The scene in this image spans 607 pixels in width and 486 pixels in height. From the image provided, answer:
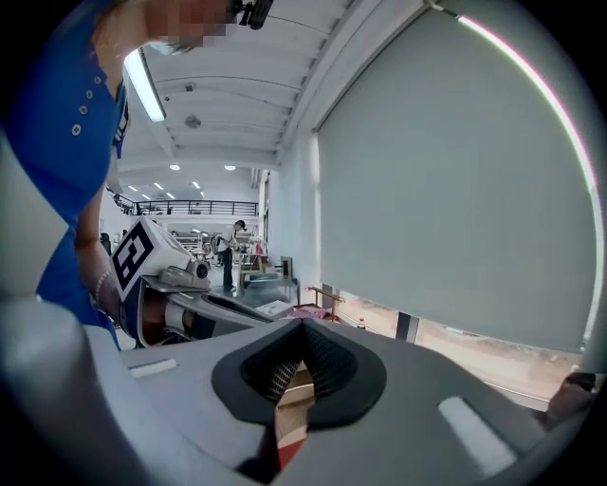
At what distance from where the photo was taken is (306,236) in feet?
4.845

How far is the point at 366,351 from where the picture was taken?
6.2 centimetres

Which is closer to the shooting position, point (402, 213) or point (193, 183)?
point (402, 213)

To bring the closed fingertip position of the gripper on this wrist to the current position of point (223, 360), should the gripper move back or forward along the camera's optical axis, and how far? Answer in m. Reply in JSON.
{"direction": "back", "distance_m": 0.058}

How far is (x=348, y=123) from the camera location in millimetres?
970

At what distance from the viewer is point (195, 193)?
3637 millimetres

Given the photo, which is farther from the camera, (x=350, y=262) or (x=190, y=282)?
(x=350, y=262)

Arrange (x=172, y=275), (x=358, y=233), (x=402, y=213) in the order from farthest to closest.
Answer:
(x=358, y=233), (x=402, y=213), (x=172, y=275)

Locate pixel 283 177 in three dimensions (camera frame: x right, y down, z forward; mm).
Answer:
(-335, -1135, 2184)

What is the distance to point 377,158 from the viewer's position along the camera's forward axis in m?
0.756

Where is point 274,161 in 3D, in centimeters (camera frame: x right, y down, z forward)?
(-53.5, -156.0, 238.2)

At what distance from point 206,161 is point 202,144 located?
342mm

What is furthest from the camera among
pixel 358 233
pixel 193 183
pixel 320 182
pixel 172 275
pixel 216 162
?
pixel 193 183

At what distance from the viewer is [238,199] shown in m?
4.020

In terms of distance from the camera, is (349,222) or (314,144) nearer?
(349,222)

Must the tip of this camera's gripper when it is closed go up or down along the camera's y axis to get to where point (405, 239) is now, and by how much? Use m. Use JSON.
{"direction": "up", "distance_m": 0.089}

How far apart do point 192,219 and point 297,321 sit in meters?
4.949

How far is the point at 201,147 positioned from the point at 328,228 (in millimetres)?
2667

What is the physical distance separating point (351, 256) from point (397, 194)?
0.528 meters

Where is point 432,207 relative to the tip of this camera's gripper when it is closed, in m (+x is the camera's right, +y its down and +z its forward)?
(0.570, -0.227, 0.389)

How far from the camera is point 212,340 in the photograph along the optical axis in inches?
2.40

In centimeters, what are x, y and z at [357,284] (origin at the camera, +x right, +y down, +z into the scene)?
(37.4, 26.2, 95.7)

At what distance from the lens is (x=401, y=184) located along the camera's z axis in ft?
2.066

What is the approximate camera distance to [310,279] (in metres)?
1.468

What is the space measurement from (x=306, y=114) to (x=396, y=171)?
138.6 cm

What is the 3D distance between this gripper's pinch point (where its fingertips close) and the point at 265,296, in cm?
127.7

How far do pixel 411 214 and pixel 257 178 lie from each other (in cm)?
454.2
